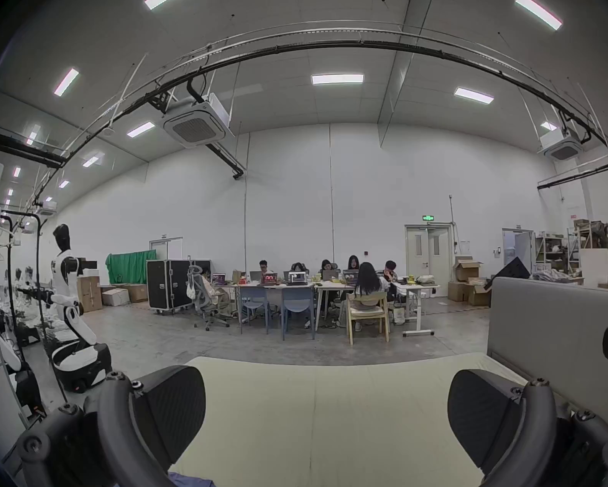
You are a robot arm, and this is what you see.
**Give the depth of the spot at pixel (329, 352) relative to the camera.**
8.3 ft

**Depth-wise, the spot at pixel (339, 220) or the spot at pixel (293, 379): which comes first?**
The spot at pixel (293, 379)

**Which is closest to the camera between the spot at pixel (430, 86) and the spot at pixel (415, 149)?**
The spot at pixel (430, 86)

**Identify whichever of the spot at pixel (346, 268) and the spot at pixel (294, 356) lies farther from the camera.**
The spot at pixel (346, 268)

